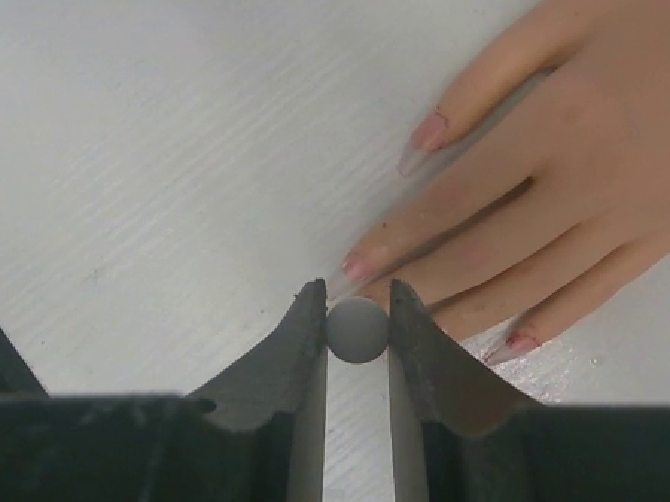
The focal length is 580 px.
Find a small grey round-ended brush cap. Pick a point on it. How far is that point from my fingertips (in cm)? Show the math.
Where the fingertips would meet: pixel (359, 296), depth ~ 14.9 cm
Small grey round-ended brush cap: pixel (358, 323), depth ~ 13.2 cm
Forward = object depth - fingertip depth = 13.2 - 14.9 = -1.7 cm
Right of the fingertips ~ 0.0 cm
Down from the fingertips ~ 0.4 cm
Straight-line distance = sqrt(forward**2 + right**2 + down**2) = sqrt((-1.7)**2 + 0.0**2 + 0.4**2) = 1.7 cm
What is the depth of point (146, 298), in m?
0.214
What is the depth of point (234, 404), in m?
0.075
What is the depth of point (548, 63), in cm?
18.1
